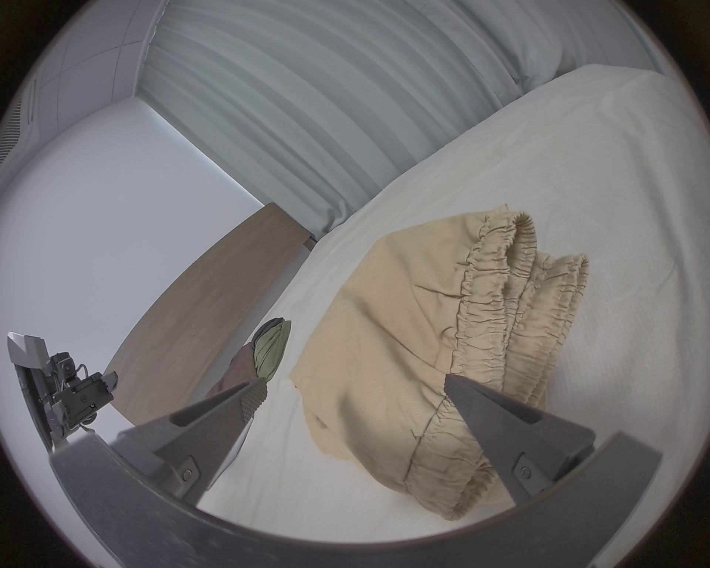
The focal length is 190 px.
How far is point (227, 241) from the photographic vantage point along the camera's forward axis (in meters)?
0.98

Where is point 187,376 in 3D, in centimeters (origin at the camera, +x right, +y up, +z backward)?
(-72.8, -40.1, -62.4)

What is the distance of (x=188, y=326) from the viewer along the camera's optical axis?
708 mm

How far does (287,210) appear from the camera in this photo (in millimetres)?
1246

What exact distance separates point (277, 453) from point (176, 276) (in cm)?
106.0

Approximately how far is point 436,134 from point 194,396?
1.62 m

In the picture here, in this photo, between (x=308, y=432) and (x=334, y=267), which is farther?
(x=334, y=267)

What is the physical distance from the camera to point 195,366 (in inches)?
26.12

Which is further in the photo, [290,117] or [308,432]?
[290,117]

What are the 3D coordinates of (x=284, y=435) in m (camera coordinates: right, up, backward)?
(-0.091, -0.198, -0.203)

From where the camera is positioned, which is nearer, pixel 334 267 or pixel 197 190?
pixel 334 267

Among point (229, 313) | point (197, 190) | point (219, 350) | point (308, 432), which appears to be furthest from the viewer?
point (197, 190)

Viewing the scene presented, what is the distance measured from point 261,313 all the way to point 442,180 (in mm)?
1010

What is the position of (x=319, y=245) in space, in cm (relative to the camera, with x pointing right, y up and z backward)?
(-21.8, 24.7, -118.6)

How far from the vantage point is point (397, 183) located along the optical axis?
0.84 meters

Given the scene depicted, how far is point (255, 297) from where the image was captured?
98.1cm

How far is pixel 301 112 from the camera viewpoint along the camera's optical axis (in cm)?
79.3

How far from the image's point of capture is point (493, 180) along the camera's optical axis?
0.23m

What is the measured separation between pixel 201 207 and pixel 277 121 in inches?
27.94

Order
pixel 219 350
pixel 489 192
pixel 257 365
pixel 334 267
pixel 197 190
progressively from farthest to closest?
pixel 197 190, pixel 219 350, pixel 334 267, pixel 257 365, pixel 489 192

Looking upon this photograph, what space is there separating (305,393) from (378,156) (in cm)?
109.0

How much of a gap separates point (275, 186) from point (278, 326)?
1.06 meters

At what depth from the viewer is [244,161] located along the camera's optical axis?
104.9 cm
